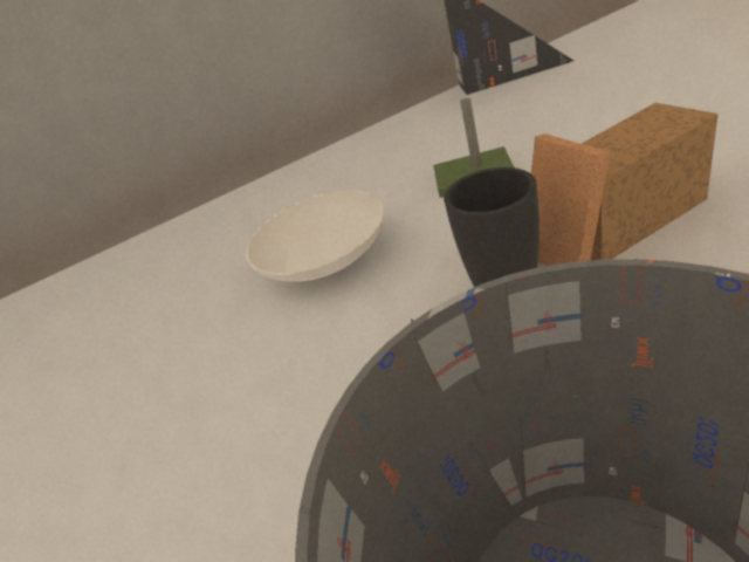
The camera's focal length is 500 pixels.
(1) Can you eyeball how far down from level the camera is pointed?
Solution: Approximately 36 degrees
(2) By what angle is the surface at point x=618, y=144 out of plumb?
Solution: Approximately 90 degrees
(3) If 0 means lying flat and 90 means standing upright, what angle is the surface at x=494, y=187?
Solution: Approximately 88 degrees
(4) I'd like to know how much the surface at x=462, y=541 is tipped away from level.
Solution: Approximately 79 degrees
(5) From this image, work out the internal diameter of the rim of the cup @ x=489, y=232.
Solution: Approximately 46mm
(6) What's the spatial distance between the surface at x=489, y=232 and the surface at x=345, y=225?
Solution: Approximately 191mm
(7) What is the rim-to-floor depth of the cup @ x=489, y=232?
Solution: Approximately 74mm
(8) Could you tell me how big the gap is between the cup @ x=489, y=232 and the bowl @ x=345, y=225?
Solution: Approximately 78mm
